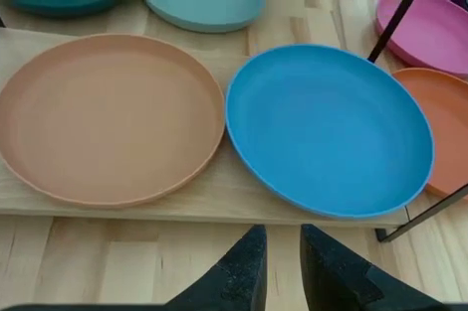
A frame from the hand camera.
If I add a logo on one half, which half keeps it off the orange plate near 109,120, right or left? right
Which side edge of the frame is the orange plate near 109,120 farthest from: right or left? right
Is a small leftward camera yaw a good way to centre the blue plate near 330,129? no
